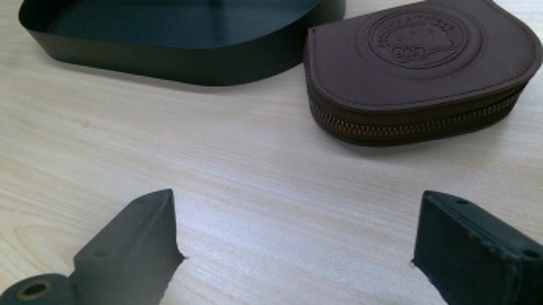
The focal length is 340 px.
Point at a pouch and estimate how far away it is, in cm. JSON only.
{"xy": [422, 68], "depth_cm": 16.1}
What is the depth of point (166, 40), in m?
0.273
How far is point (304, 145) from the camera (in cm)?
18.5
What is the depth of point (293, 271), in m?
0.148
